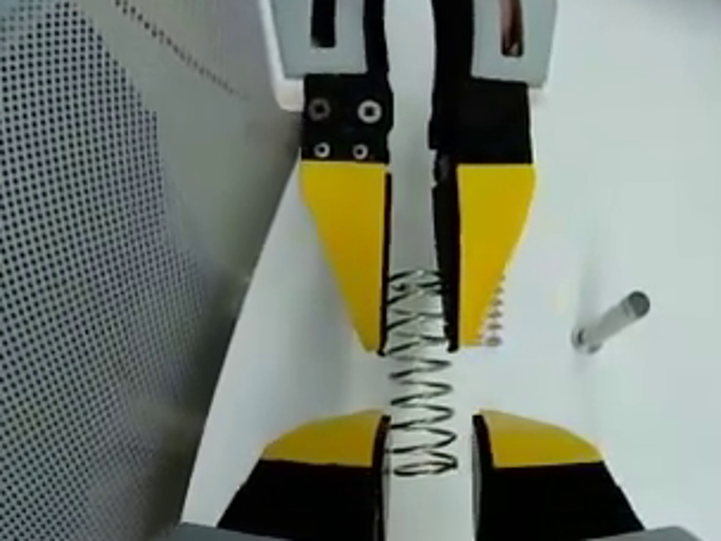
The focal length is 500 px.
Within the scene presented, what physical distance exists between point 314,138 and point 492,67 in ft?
0.160

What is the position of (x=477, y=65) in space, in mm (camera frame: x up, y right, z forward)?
(52, 29, 117)

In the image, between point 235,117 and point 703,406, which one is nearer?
point 703,406

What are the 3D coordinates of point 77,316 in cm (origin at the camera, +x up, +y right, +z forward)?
(-2.4, -12.6, 19.8)

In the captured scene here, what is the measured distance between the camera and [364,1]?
11.5 centimetres

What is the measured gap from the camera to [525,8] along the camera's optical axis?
0.116 meters

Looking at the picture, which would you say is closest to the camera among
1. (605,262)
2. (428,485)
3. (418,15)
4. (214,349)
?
(428,485)

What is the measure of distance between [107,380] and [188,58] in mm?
164

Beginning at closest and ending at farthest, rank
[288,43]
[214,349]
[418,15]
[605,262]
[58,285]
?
[288,43] → [58,285] → [605,262] → [214,349] → [418,15]

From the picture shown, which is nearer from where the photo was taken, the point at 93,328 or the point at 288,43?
the point at 288,43

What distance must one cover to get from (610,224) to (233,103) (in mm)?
227

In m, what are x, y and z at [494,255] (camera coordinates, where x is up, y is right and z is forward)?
(0.004, 0.033, 0.121)

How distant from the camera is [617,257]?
25.3cm

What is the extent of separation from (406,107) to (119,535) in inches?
11.50

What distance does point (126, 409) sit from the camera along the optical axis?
22.4 cm

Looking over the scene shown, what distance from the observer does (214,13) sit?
23.5 centimetres

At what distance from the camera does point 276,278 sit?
25.5cm

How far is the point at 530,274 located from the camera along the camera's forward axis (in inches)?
9.89

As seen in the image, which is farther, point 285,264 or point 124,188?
point 285,264

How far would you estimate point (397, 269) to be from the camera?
25.5cm

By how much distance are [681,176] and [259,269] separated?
26.5 centimetres

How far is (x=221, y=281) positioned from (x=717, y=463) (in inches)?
11.60

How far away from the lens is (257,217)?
29.8 centimetres
